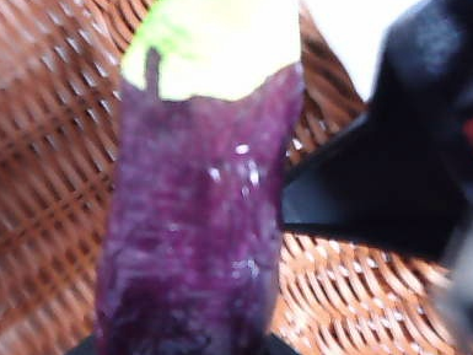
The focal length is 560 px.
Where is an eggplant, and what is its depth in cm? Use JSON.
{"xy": [189, 257], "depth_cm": 9.1}
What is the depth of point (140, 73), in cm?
8.8
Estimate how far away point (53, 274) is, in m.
0.19
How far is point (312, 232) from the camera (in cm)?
16.6
